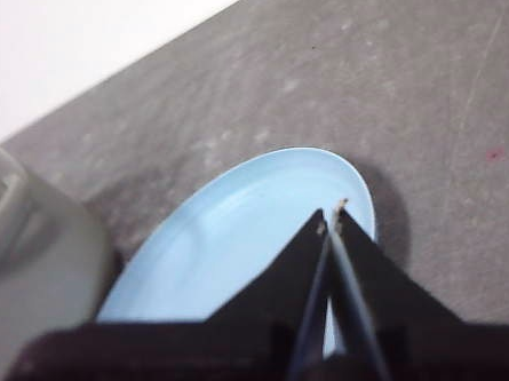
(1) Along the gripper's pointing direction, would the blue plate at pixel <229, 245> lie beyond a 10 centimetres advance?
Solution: Yes
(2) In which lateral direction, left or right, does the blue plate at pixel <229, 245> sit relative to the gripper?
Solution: Left
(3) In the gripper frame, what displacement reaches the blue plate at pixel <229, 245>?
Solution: Left 6.9 centimetres, down 13.3 centimetres, forward 18.4 centimetres
